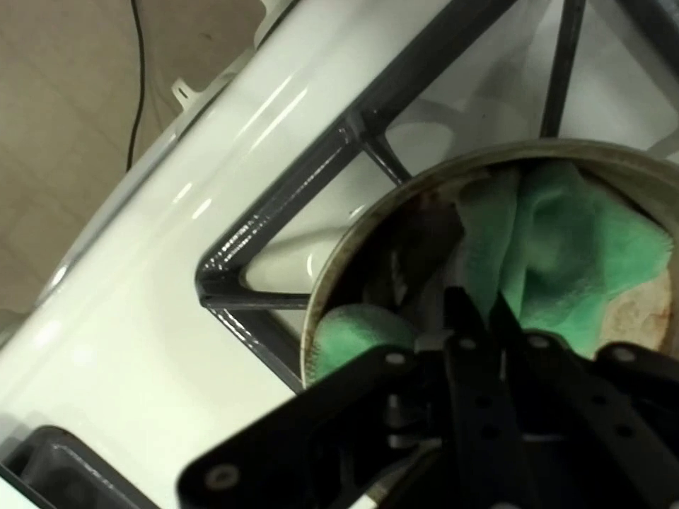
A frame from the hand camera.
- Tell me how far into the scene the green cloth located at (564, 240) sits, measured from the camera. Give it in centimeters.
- About 17 centimeters from the camera.
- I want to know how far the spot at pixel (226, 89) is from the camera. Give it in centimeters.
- Looks like 25 centimeters.
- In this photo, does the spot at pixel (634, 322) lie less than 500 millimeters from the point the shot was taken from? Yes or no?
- yes
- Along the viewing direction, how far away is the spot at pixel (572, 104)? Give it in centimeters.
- Approximately 25 centimeters.
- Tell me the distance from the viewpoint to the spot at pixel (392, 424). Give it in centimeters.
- Looks like 12 centimeters.
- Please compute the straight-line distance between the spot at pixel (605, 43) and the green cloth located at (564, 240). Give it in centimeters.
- About 12 centimeters, straight-line.
